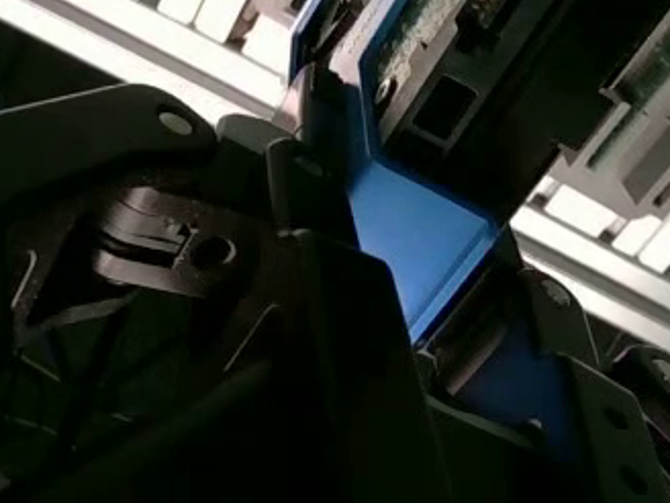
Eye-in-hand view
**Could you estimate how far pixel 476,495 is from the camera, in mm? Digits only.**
84

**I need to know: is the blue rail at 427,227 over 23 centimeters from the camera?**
no

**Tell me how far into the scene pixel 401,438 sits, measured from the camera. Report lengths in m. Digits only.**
0.076

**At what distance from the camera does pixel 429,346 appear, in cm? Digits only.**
13.7

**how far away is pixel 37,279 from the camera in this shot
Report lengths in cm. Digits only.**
9.7

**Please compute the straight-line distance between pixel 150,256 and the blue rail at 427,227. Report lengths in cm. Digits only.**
4.4

